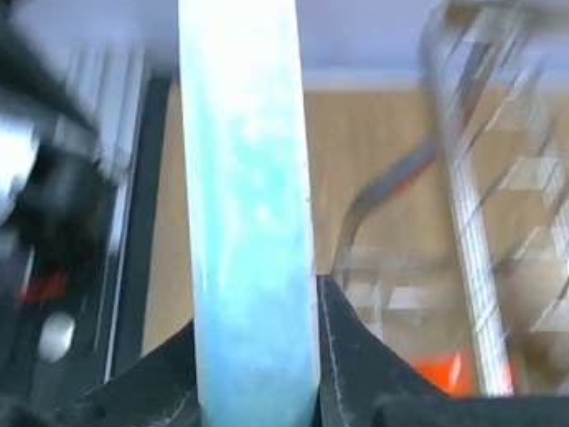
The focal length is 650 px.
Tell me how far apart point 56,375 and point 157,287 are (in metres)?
0.121

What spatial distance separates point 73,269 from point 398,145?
38.3cm

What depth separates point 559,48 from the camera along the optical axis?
2.661 feet

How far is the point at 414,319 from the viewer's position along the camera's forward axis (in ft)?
2.087

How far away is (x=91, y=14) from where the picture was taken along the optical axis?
0.762 m

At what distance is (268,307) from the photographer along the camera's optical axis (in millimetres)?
80

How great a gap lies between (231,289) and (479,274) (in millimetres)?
198

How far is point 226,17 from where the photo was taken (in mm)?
83

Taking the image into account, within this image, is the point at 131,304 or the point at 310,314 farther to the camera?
the point at 131,304

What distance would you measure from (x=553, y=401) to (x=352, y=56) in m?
0.815

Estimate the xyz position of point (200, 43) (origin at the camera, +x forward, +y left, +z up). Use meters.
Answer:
(0.083, 0.011, 0.022)

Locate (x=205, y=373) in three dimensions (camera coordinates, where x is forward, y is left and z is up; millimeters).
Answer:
(81, 10, -20)

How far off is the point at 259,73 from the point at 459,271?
201 mm

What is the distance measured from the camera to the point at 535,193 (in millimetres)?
723

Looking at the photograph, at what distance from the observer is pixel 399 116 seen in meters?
0.780

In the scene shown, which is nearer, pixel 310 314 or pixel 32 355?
pixel 310 314

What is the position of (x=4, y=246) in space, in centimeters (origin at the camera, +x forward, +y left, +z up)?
(66.4, 28.4, -3.3)

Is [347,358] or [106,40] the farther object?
[106,40]

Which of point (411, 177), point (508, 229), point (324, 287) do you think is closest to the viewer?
point (324, 287)

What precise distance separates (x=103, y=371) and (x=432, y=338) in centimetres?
31.2

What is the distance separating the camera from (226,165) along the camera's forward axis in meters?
0.081

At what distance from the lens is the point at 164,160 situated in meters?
0.735

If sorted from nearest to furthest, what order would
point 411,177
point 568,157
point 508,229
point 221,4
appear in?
point 221,4, point 411,177, point 508,229, point 568,157
